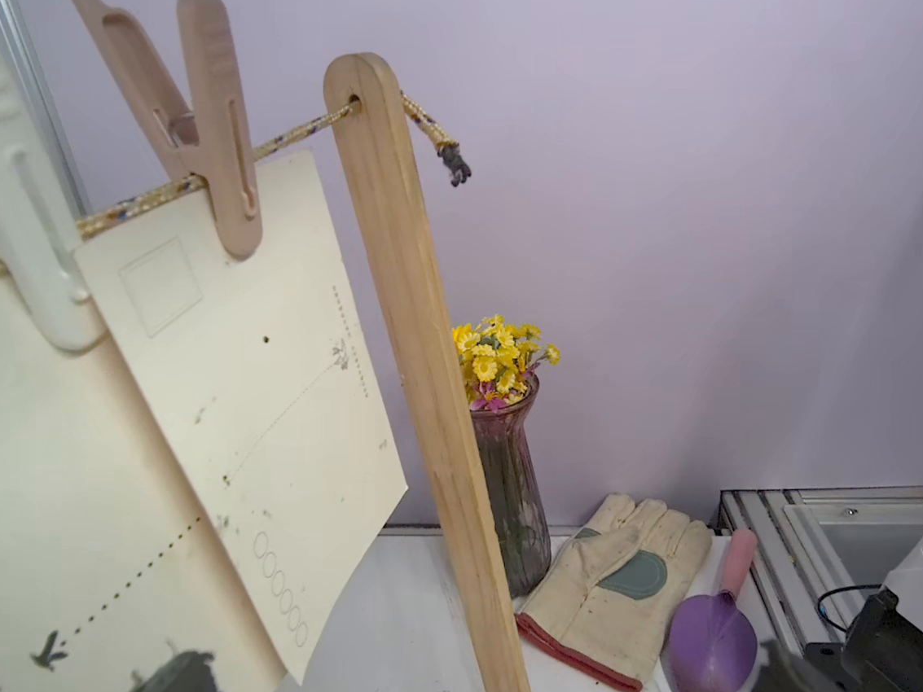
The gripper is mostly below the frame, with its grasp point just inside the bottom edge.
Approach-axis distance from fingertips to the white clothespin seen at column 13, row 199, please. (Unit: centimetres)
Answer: approx. 5.7 centimetres
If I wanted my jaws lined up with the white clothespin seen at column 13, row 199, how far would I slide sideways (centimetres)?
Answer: 10.2 centimetres to the left
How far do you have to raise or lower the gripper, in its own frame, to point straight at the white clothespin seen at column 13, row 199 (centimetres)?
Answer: 6.6 centimetres up
